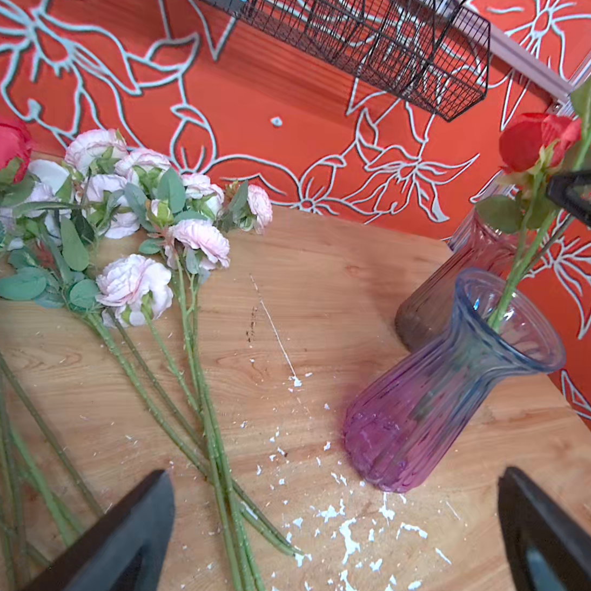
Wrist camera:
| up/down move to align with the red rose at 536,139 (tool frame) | up by 0.05m |
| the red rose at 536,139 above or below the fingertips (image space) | above |
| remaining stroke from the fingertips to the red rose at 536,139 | 0.29m |
